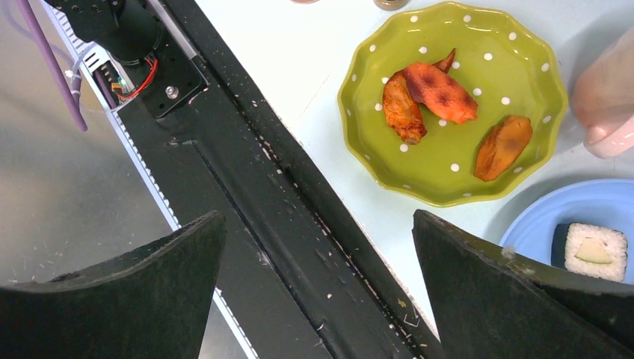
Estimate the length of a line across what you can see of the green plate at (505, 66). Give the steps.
True size ≈ 19.0 cm
Edge pixels: (350, 65), (555, 141)
Size in the image = √((555 - 350)² + (141 - 65)²) = 219 px
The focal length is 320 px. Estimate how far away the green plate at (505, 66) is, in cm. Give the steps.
Depth = focal length · true size / size in the image = 320 · 19.0 / 219 = 27.8 cm
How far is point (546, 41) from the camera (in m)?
0.306
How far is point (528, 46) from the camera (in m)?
0.289
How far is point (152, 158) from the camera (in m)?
0.352
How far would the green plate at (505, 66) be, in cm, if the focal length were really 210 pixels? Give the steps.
Depth = focal length · true size / size in the image = 210 · 19.0 / 219 = 18.2 cm
